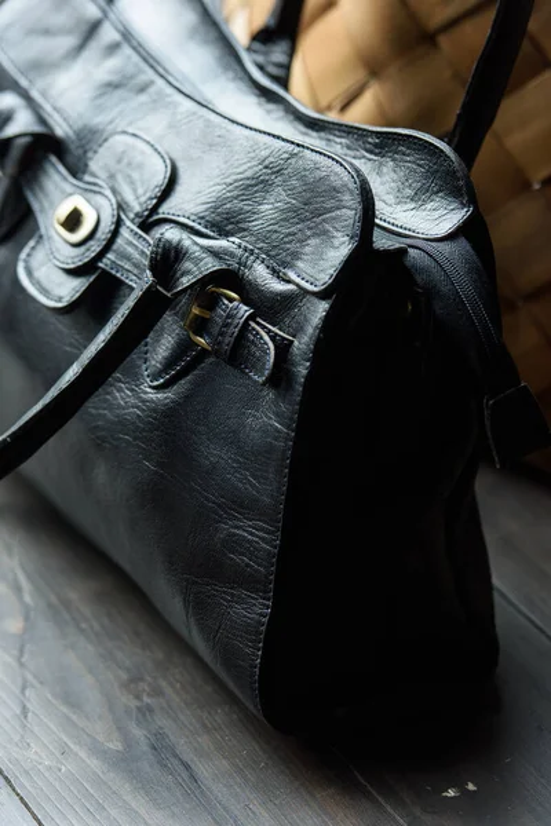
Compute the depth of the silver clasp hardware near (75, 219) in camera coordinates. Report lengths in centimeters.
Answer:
about 87.0cm
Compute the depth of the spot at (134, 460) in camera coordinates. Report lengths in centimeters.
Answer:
about 84.2cm
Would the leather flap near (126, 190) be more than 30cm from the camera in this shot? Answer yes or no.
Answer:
yes
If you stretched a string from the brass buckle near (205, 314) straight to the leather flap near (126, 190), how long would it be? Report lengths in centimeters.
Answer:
about 11.0cm
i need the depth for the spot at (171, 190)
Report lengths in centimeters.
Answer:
about 85.0cm
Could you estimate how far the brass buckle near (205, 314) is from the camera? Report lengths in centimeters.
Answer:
about 79.1cm
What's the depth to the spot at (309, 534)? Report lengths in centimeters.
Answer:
about 77.7cm
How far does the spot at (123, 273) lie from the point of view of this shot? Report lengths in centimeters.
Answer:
about 84.1cm
